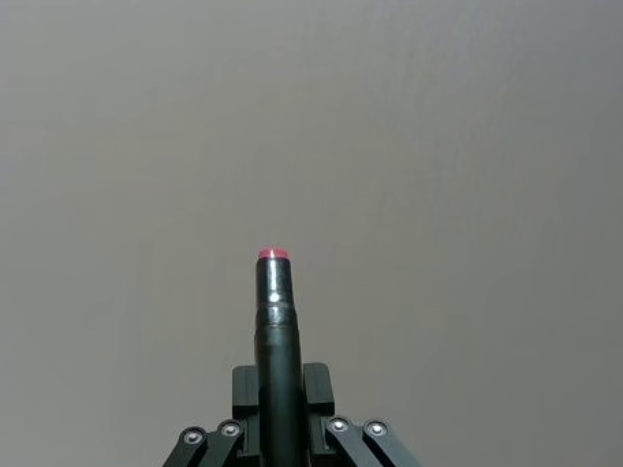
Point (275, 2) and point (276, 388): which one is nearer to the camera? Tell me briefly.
I'd say point (276, 388).
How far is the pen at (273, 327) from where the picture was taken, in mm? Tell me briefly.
About 161mm from the camera.
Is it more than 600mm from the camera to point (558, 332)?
no
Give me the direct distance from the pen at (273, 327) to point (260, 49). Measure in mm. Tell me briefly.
About 197mm, straight-line.
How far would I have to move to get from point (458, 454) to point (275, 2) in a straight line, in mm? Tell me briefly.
The distance is about 261mm.
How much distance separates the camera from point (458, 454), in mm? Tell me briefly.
The depth is 275mm.
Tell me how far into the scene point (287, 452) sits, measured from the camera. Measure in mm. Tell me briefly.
Close to 139mm.
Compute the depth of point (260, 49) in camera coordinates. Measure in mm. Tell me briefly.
Close to 304mm.
